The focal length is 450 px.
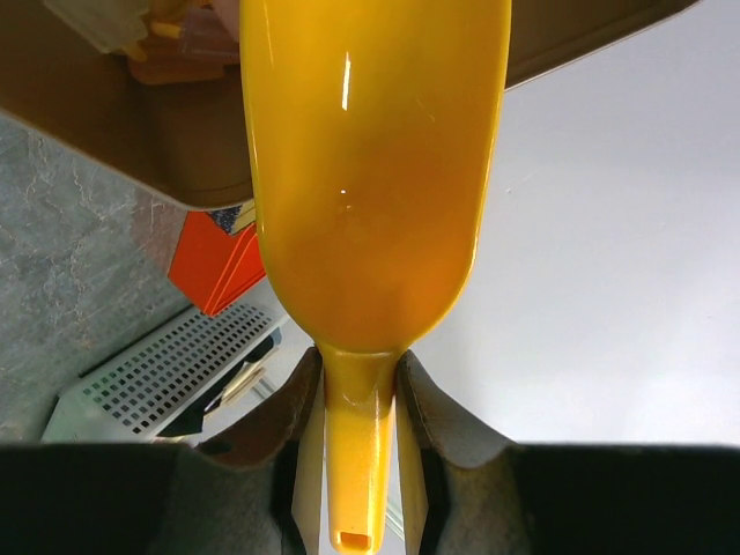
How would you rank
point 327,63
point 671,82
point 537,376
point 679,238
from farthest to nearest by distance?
point 537,376 > point 679,238 > point 671,82 > point 327,63

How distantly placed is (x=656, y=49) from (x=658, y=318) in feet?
1.004

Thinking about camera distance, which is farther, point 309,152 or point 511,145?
point 511,145

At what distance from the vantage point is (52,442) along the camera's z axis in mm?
33

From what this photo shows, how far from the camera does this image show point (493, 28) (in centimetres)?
9.5

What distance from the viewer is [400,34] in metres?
0.099

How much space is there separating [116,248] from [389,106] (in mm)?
288

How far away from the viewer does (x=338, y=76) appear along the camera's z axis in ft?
0.336

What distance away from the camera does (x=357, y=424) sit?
0.459 ft

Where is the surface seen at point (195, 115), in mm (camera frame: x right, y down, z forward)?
(-59, -56, 155)

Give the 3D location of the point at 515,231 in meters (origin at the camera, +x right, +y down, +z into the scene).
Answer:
(0.188, -0.060, 0.577)

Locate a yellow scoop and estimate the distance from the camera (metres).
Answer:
(370,174), 0.111 metres

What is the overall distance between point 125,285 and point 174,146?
11.18 inches

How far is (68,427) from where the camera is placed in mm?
470

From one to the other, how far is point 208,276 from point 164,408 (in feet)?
0.581

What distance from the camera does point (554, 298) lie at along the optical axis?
59.4cm

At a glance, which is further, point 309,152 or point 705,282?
point 705,282

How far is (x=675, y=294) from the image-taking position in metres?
0.533
